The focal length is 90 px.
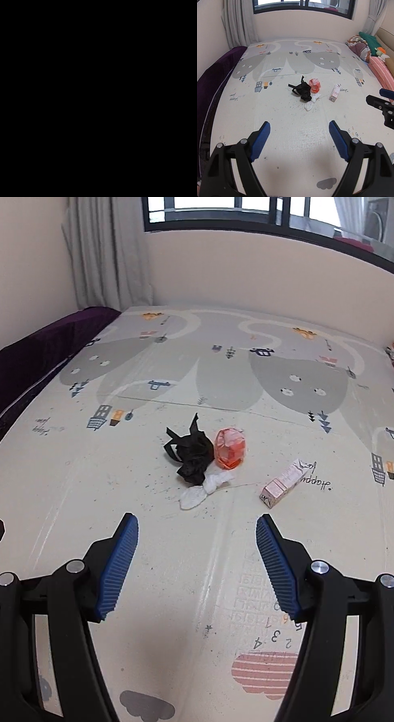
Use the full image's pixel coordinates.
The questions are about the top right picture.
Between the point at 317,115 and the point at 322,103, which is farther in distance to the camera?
the point at 322,103

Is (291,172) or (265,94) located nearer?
(291,172)

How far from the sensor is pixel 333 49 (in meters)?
0.986

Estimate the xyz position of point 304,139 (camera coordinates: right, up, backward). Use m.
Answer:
(0.043, -0.203, -0.434)

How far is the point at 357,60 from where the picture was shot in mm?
898

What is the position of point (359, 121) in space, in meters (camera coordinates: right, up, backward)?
(0.401, -0.148, -0.477)

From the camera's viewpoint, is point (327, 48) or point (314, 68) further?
point (327, 48)

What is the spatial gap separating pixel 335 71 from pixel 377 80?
0.564 m

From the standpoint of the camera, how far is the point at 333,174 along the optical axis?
319 mm

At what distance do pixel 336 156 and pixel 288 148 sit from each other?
25.1cm

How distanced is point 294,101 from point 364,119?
0.476m

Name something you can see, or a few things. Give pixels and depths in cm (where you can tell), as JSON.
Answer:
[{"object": "patterned play mat", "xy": [283, 121], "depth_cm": 48.8}, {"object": "orange-red wrapper", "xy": [314, 85], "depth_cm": 55.9}, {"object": "crumpled black plastic bag", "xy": [304, 91], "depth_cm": 53.1}, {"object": "white crumpled tissue", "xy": [311, 103], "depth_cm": 53.6}, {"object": "purple cushion", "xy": [208, 91]}, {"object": "pink carton", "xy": [335, 93], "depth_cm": 53.4}]

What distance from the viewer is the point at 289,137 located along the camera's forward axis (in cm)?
43.8

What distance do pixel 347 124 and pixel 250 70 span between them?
0.846 meters

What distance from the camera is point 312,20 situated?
37.55 inches

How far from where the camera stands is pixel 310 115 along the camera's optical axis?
0.505 m

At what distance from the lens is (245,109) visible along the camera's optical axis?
1.706 feet

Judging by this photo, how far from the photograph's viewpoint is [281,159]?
373mm
